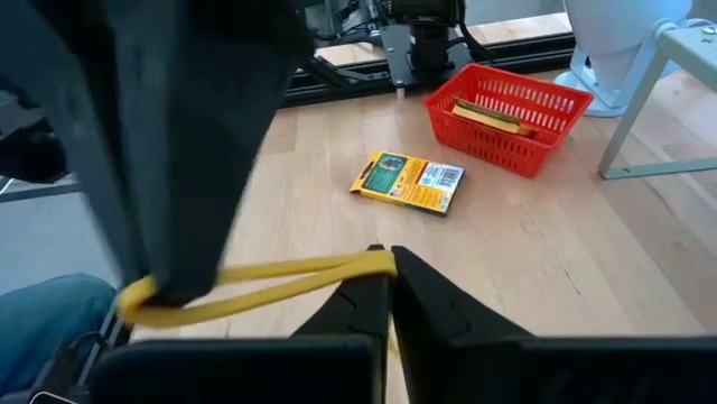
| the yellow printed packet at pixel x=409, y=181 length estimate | 11.0 cm |
